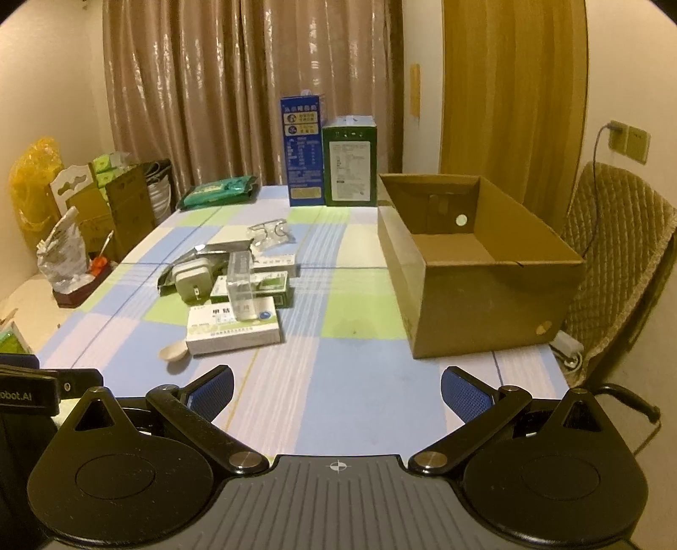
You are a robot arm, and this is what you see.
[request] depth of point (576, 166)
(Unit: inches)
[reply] 28.6 in
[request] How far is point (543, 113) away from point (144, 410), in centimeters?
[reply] 102.6 cm
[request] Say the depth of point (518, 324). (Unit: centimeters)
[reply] 31.7 cm
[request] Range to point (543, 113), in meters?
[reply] 0.658 m
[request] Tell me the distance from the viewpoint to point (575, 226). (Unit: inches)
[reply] 27.8 in
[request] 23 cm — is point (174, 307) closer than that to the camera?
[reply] no
